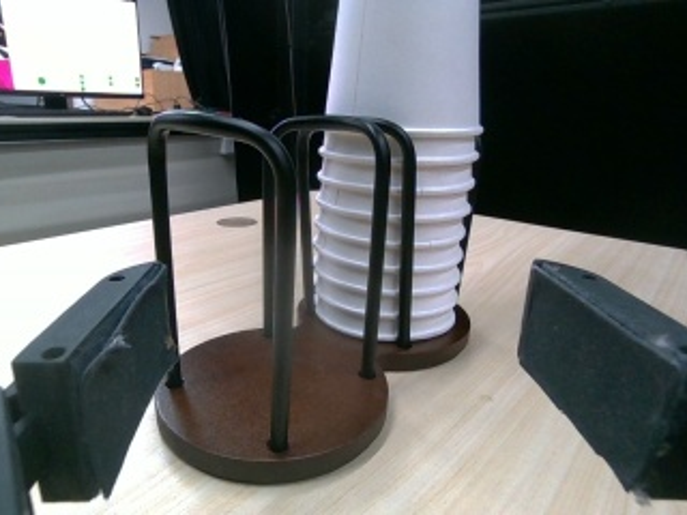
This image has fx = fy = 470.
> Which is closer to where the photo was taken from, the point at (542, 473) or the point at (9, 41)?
the point at (542, 473)
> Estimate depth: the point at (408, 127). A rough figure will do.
0.23 m
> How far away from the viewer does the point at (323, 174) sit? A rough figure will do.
0.26 m
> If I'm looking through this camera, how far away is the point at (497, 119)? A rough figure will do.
0.89 m
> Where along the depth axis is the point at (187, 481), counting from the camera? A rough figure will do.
0.17 m
